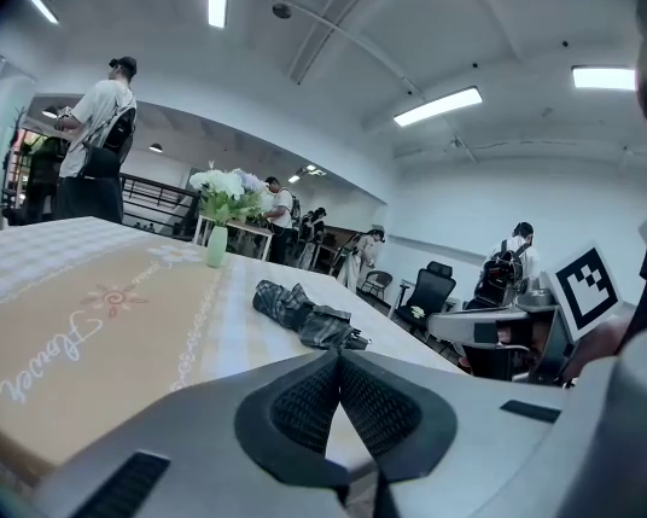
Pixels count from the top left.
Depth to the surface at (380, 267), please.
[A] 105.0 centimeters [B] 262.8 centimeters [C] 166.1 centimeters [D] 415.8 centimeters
D
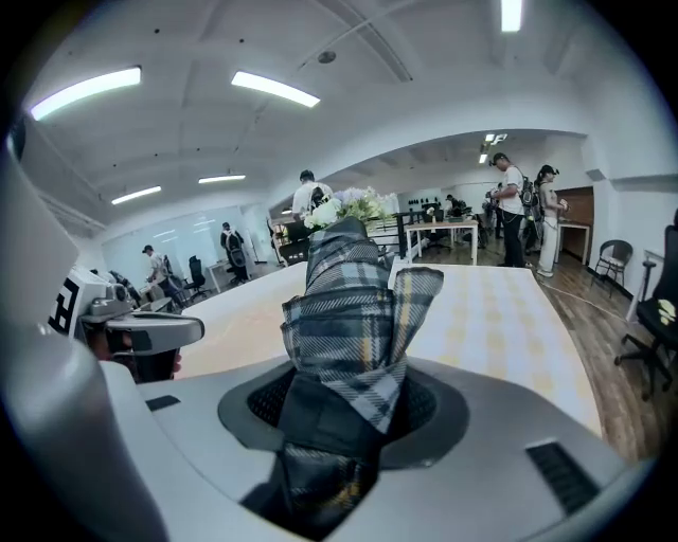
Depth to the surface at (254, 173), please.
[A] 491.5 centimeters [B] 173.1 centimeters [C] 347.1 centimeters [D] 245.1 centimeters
A
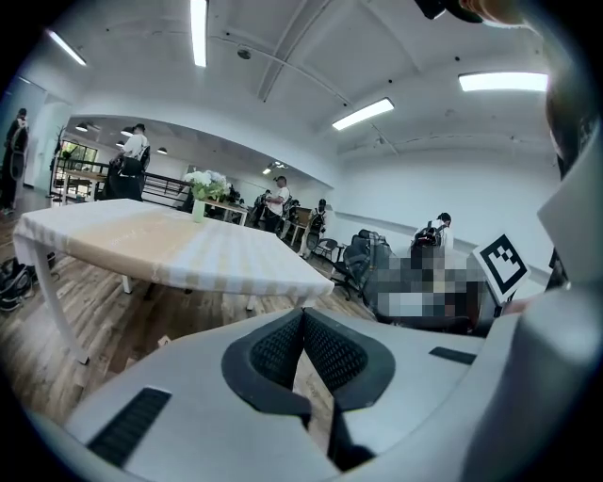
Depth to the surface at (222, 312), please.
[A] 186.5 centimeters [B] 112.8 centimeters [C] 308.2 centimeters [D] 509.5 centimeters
B
